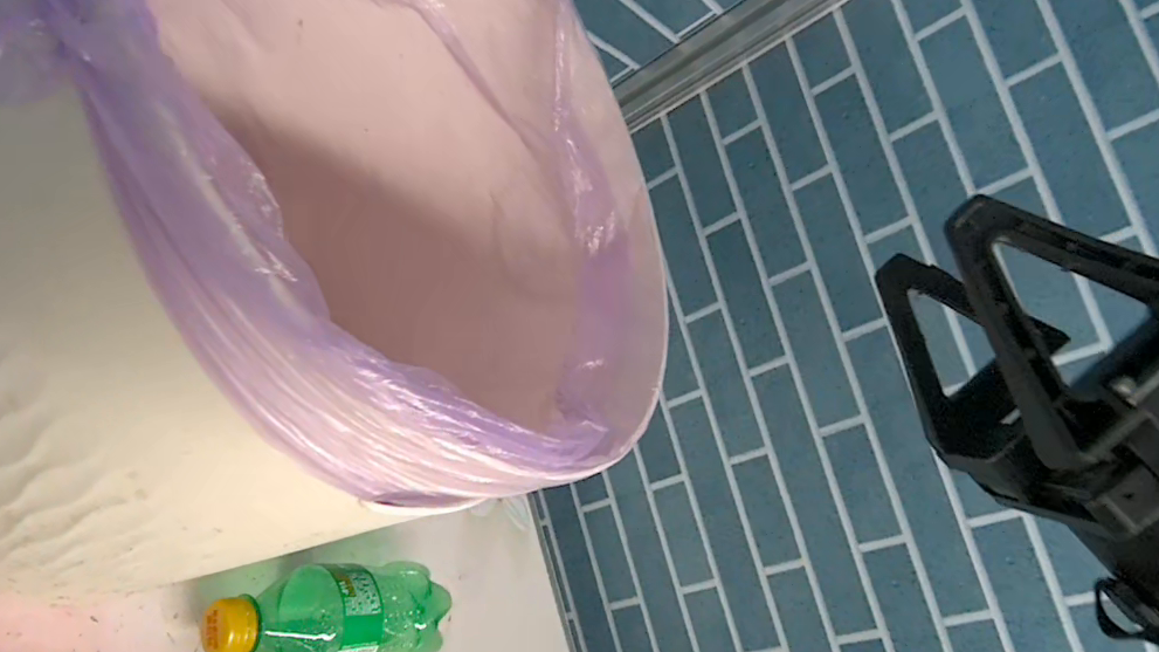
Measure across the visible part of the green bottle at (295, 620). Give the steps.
True size ≈ 15.2 cm
Edges: (203, 623), (444, 617)
Size in the image = √((444 − 203)² + (623 − 617)²) = 241 px
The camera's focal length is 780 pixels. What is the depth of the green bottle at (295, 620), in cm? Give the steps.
Depth = focal length × true size ÷ size in the image = 780 × 15.2 ÷ 241 = 49.2 cm
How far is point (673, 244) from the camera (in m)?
0.736
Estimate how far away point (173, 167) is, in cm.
16.7
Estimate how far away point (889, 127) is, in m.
0.627
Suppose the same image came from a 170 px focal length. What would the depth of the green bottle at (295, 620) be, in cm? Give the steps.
Depth = focal length × true size ÷ size in the image = 170 × 15.2 ÷ 241 = 10.7 cm
